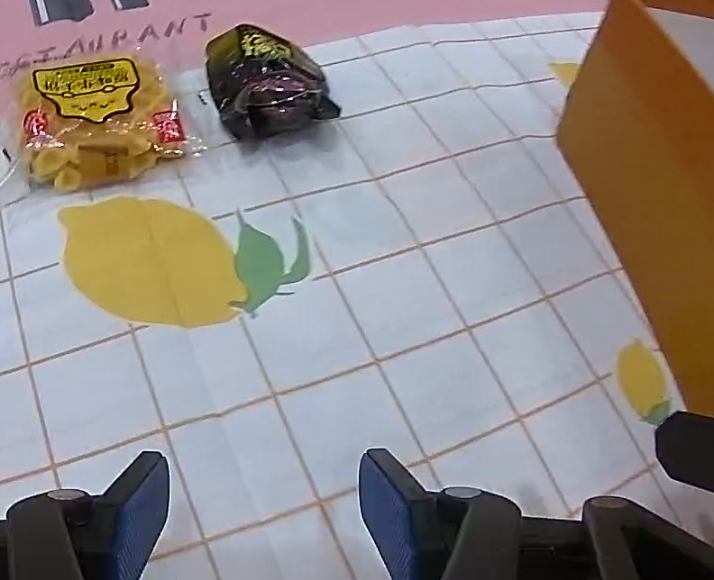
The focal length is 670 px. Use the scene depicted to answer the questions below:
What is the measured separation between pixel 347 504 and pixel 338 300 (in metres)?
0.095

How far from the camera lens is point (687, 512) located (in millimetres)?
272

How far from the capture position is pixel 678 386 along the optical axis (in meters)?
0.306

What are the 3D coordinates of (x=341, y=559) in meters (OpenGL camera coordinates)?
(-0.004, -0.102, -0.240)

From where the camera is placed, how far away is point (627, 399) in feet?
0.984

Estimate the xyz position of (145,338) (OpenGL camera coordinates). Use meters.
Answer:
(-0.090, -0.021, -0.277)

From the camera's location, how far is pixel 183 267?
0.301 m

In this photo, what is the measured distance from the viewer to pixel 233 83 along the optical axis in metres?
0.354

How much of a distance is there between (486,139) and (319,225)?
0.399 feet

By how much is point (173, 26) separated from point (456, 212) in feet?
0.728

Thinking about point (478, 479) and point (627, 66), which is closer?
point (478, 479)

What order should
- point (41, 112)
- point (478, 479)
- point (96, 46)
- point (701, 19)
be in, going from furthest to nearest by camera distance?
point (96, 46)
point (701, 19)
point (41, 112)
point (478, 479)

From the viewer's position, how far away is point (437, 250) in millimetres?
330

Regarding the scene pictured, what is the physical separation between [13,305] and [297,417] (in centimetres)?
13.8

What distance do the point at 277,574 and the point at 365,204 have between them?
0.608ft

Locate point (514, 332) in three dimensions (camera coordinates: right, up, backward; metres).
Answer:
(0.074, -0.020, -0.311)

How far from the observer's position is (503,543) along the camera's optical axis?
3.48 inches

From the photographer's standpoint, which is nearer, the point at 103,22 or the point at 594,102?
the point at 594,102

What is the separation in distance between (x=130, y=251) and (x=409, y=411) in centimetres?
14.7

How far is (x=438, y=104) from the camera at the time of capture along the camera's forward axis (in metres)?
0.392

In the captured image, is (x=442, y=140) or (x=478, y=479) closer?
(x=478, y=479)

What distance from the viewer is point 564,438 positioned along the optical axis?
0.932 feet

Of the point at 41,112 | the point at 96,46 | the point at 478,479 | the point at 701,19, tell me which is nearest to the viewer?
the point at 478,479
